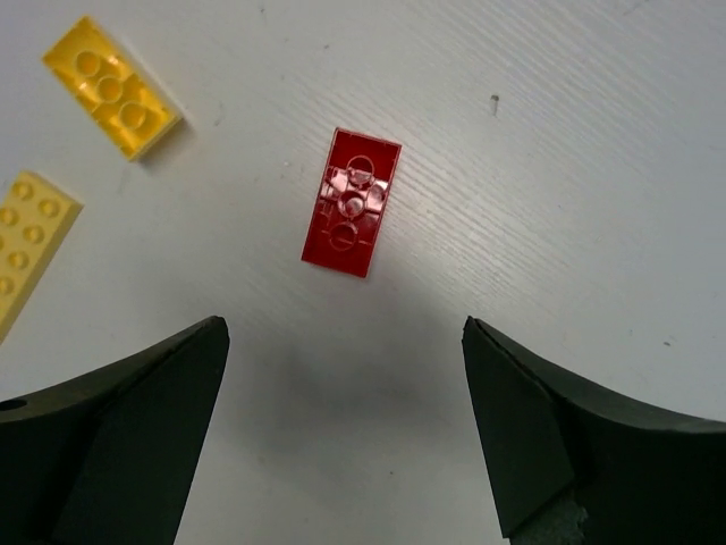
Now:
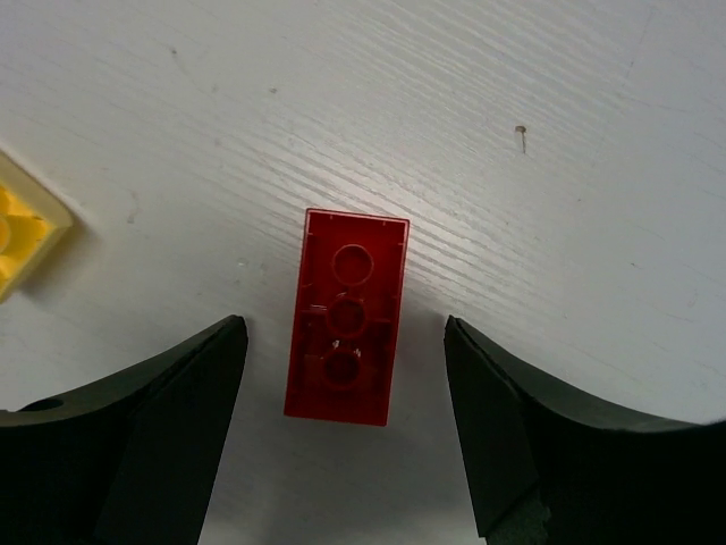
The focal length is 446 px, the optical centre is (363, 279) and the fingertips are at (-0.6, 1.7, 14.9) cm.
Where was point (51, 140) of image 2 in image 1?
[171, 60]
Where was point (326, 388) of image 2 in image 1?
[330, 248]
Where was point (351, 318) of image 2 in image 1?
[353, 205]
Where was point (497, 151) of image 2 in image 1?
[475, 111]
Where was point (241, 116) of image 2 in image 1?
[301, 61]
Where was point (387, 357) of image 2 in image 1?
[373, 234]
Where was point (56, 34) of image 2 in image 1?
out of view
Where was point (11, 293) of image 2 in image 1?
[134, 161]
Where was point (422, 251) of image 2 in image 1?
[411, 174]
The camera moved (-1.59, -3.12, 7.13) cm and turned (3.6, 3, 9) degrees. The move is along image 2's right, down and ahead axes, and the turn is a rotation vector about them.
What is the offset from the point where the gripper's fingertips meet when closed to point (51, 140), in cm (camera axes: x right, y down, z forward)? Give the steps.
Same point in image 1: (171, 60)
Lens distortion: small
Without the rotation = (171, 60) rotated by (-3.6, -3, -9) degrees = (118, 123)
Shift in x = 118 - 51 = 67 px
Pixels from centre = 118 - 363 = -245 px
Depth = (focal length * move right - pixels from centre * move ahead) / shift = (446 * (-1.59) - (-245) * 7.13) / 67 = (-709.14 - (-1746.85)) / 67 = 1037.71 / 67 = 15.5 cm
Right of the camera ≈ -11.0 cm
Down from the camera ≈ -4.9 cm
Offset = (right, down, depth) - fingertips = (-11.0, -4.9, 15.5) - (-0.6, 1.7, 14.9) = (-10.4, -6.6, 0.6) cm
Would closing now pinch that exact spot? no
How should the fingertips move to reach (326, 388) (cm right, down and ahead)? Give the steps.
Same point in image 1: (330, 248)
Lens distortion: small
Without the rotation = (330, 248) rotated by (-3.6, -3, -9) degrees = (304, 283)
Shift in y = 283 - 388 = -105 px
Pixels from centre = 283 - 279 = 4 px
Depth = (focal length * move down - pixels from centre * move ahead) / shift = (446 * (-3.12) - 4 * 7.13) / (-105) = (-1391.52 - 28.52) / (-105) = -1420.04 / (-105) = 13.5 cm
Right of the camera = (x - centre x) * depth / focal length = (326 - 363) * 13.5 / 446 = -1.1 cm
Down from the camera = (y - centre y) * depth / focal length = (388 - 279) * 13.5 / 446 = 3.3 cm
Offset = (right, down, depth) - fingertips = (-1.1, 3.3, 13.5) - (-0.6, 1.7, 14.9) = (-0.5, 1.6, -1.4) cm
Would closing now pinch that exact spot? yes
